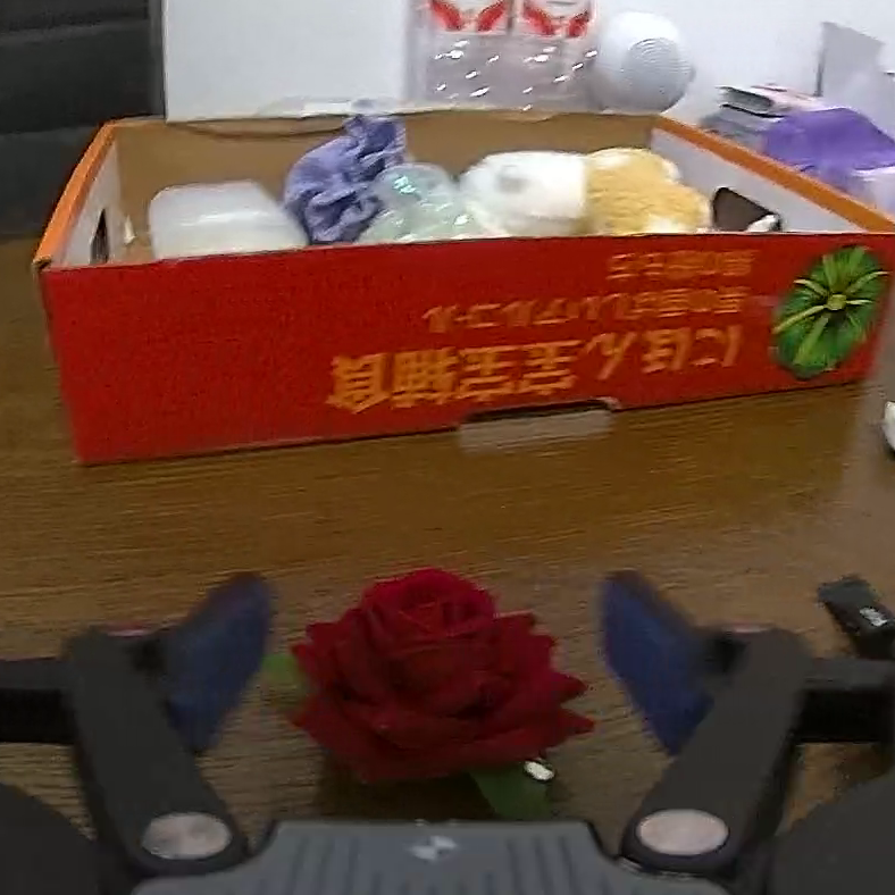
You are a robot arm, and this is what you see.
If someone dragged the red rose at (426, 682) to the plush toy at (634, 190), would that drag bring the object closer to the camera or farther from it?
Farther.
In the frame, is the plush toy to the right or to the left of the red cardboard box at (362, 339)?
Right.
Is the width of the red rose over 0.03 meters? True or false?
True.
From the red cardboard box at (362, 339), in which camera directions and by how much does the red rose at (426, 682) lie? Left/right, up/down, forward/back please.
Right 0.02 meters, down 0.06 meters, back 0.12 meters.
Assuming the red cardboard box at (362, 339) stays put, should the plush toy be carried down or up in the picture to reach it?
Down.
